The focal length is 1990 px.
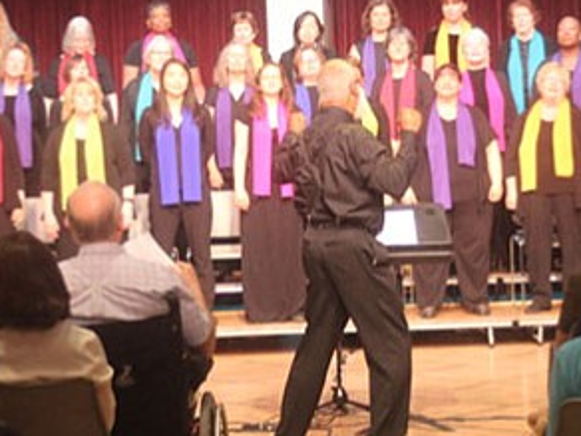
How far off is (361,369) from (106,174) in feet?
8.99

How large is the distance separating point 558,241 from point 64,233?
11.7ft

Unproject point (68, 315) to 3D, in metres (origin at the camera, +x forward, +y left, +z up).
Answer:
(5.58, 0.62, -0.27)

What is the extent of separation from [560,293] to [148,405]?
9295mm

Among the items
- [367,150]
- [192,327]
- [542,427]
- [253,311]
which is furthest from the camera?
[253,311]

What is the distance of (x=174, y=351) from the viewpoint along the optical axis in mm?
6140

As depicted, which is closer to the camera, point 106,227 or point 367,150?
point 106,227

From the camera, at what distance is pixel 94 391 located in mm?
5467

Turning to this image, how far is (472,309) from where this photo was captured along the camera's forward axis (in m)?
13.3

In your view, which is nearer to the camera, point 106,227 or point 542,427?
point 542,427

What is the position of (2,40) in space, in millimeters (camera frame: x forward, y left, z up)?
(15645, 2241, 1378)

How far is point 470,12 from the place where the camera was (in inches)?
686

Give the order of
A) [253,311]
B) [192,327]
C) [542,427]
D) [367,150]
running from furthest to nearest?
[253,311]
[367,150]
[192,327]
[542,427]

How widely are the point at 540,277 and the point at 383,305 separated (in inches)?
202

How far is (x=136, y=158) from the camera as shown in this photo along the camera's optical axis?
563 inches

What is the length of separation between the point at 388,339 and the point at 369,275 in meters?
0.29

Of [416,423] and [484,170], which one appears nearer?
[416,423]

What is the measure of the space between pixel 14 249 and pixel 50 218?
28.1 feet

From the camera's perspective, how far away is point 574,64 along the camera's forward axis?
14.7 meters

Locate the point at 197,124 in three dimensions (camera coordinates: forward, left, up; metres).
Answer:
(13.72, 0.63, 0.64)

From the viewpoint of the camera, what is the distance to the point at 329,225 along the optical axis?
8.59 metres

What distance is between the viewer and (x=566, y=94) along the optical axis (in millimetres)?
13912

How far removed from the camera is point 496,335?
44.4 ft
